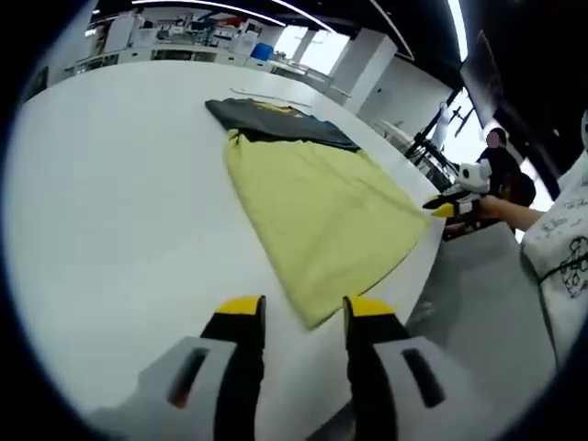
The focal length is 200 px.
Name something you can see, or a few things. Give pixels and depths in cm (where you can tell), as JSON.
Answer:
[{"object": "big white worktop", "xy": [110, 211]}, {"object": "yellow garment", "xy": [322, 216], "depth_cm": 21.7}, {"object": "darker cloth", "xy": [276, 121], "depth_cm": 33.7}]

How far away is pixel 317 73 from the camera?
7.610 ft

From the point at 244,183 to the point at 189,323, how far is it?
14.6 centimetres

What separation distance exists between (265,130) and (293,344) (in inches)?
11.03

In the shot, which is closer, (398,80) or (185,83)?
(185,83)

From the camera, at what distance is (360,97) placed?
13.115 feet

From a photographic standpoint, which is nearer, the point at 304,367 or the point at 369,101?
the point at 304,367

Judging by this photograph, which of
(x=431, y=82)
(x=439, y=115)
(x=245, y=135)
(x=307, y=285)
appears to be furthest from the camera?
(x=431, y=82)

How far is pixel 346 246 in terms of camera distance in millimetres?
204

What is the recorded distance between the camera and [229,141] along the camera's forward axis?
235mm

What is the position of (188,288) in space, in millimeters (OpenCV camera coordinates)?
(-77, 49, 108)

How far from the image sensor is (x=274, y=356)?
10.2 cm

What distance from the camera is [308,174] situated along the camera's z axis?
26.4 cm

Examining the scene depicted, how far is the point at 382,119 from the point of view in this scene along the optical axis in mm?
4525

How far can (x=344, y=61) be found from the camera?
353.0 centimetres

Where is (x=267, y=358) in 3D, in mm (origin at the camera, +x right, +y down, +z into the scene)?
(-23, 93, 99)

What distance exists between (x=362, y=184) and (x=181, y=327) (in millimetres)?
323

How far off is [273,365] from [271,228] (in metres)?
0.12
